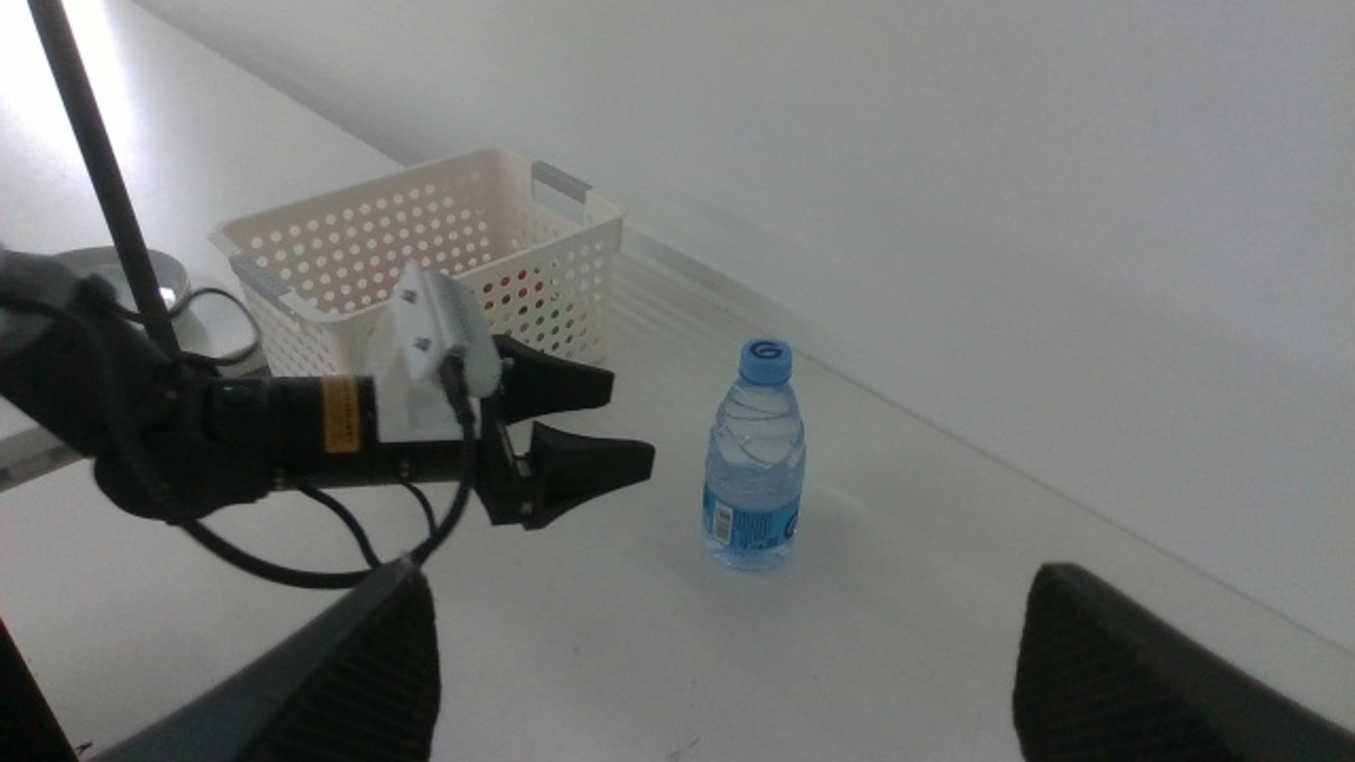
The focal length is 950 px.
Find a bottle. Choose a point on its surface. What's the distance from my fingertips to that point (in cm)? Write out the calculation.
Where the fingertips would meet: at (723, 644), depth ≈ 11.9 cm
Bottle: at (756, 458), depth ≈ 58.1 cm
Ahead = object depth − fingertip depth = 58.1 − 11.9 = 46.2 cm
Right of the fingertips ≈ 4.9 cm
Down from the fingertips ≈ 1.2 cm
Total distance = √(ahead² + right² + down²) = √(46.2² + 4.9² + 1.2²) = 46.5 cm
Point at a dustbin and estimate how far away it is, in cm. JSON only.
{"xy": [458, 233], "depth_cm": 86.7}
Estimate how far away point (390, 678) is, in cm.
10.2
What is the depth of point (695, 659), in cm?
57.8
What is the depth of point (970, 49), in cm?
62.7
